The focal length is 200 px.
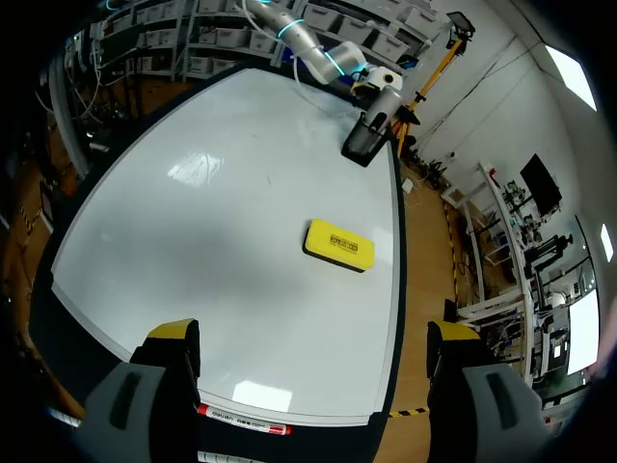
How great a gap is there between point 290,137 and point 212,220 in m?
0.262

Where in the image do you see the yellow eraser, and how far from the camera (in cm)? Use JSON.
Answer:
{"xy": [338, 245], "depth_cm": 29.2}

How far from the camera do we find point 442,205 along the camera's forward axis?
2.131 meters

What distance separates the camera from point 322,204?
1.154ft

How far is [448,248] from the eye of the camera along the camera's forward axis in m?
1.795

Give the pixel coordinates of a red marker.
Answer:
(247,420)

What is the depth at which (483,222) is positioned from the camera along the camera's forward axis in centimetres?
272.3

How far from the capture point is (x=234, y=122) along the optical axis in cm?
37.6

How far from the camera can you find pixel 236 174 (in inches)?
12.47

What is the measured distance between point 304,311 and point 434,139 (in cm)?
283.3

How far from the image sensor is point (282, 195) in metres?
0.330

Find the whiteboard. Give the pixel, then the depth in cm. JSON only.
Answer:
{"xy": [212, 223], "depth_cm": 26.5}

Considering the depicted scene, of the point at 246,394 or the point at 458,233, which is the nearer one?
the point at 246,394

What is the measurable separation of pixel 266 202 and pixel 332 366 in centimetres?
26.2

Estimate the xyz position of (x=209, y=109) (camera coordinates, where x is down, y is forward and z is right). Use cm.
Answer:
(-30.4, 37.2, -24.9)

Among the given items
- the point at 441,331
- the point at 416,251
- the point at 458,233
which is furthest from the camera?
the point at 458,233

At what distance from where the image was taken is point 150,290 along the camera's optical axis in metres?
0.190

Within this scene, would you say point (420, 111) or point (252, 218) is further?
point (420, 111)

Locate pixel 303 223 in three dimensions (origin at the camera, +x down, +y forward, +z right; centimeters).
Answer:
(-2.0, 32.0, -1.6)

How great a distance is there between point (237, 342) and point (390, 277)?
0.266m
